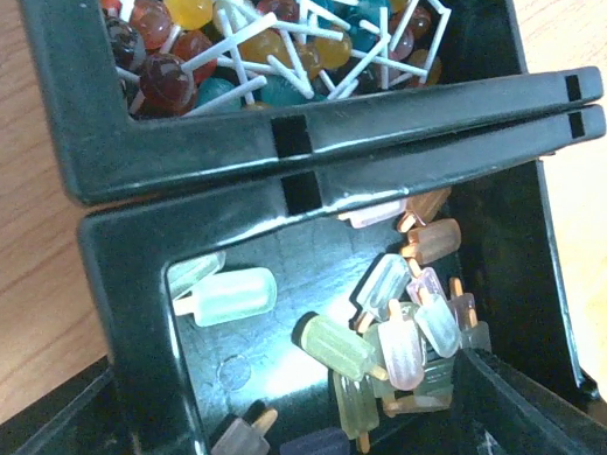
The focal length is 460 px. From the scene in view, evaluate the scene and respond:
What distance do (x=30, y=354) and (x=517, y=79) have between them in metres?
0.142

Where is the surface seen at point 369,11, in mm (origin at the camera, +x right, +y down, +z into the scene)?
(23, -75, 156)

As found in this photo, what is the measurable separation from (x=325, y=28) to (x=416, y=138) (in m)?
0.083

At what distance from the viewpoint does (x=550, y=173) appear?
0.252m

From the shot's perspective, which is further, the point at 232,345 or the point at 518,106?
the point at 232,345

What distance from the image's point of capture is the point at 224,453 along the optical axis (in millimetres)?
138

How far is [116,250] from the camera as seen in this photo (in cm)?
6.4

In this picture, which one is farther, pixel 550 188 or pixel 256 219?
pixel 550 188

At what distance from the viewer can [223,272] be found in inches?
5.60

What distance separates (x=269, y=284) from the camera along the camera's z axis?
0.146 meters

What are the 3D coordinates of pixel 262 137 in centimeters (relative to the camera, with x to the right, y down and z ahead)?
(-0.7, -1.5, 7.3)

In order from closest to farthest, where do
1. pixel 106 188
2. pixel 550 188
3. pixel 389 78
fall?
1. pixel 106 188
2. pixel 389 78
3. pixel 550 188

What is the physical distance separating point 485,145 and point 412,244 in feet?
0.282

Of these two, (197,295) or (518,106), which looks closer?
(518,106)

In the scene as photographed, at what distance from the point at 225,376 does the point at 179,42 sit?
0.102 m

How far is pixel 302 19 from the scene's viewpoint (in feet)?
0.469

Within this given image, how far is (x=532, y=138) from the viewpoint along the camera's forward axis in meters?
0.107

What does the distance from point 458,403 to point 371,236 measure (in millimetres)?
89

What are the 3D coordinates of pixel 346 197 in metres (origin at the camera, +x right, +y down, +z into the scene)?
(0.008, -0.005, 0.081)

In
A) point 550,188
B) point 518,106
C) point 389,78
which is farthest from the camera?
point 550,188

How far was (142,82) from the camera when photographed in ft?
0.389

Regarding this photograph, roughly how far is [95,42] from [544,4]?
0.274 meters

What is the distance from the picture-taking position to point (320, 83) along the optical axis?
0.518 feet
